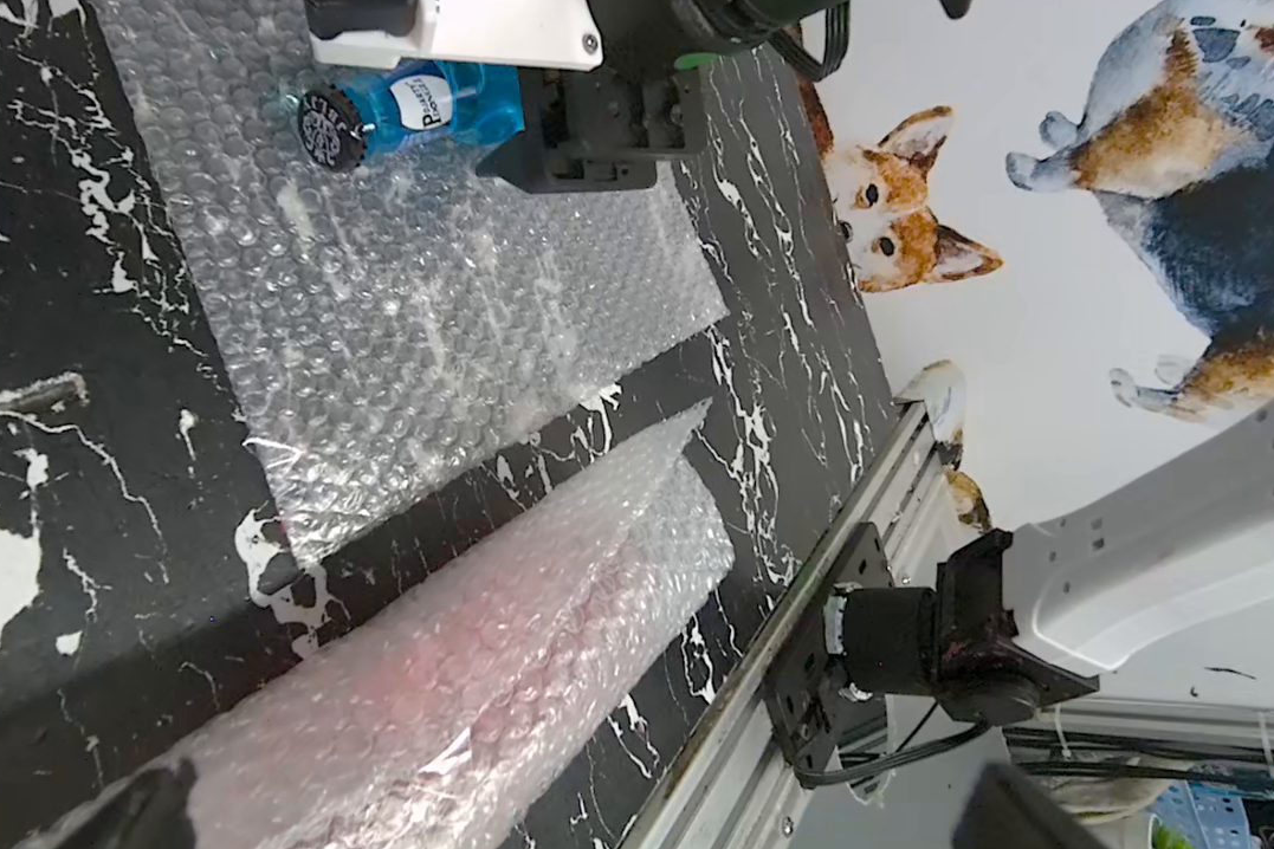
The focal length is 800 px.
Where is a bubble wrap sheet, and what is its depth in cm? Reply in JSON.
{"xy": [375, 769], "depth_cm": 20.8}
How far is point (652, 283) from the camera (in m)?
0.450
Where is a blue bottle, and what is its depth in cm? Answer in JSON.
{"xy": [422, 103], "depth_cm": 27.2}
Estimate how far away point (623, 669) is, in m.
0.287
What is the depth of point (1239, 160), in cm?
58.8
